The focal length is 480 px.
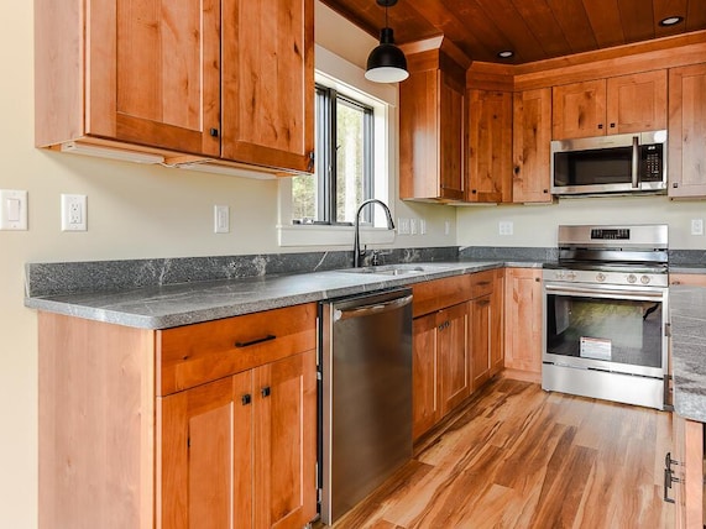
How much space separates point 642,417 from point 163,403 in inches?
112

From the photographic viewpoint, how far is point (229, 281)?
206 cm

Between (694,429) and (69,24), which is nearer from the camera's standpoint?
(694,429)

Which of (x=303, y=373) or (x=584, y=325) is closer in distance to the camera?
(x=303, y=373)

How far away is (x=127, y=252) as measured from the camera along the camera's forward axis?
177 cm

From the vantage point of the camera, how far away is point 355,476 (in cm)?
189

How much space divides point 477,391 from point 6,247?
2.80 meters

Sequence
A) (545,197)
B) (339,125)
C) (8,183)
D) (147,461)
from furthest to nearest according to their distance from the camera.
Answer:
1. (545,197)
2. (339,125)
3. (8,183)
4. (147,461)

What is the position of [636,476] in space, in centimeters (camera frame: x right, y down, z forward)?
(129, 97, 216)

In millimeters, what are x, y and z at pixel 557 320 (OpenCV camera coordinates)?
(1438, 396, 3348)

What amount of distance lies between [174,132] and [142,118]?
11 cm

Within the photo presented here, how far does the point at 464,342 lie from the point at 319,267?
104cm

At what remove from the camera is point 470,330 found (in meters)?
3.05

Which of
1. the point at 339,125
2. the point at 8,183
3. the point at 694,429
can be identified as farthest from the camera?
the point at 339,125

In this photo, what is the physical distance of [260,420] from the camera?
1.50m

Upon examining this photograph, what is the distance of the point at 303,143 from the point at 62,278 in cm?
102

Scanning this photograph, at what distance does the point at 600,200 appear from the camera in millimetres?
3753

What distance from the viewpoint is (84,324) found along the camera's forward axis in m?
1.35

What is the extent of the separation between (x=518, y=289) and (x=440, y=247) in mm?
764

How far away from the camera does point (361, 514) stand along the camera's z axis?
191cm

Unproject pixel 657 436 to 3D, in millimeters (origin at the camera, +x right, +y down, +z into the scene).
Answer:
(1666, 944, 2588)

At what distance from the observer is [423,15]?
2902 millimetres

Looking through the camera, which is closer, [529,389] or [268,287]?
[268,287]
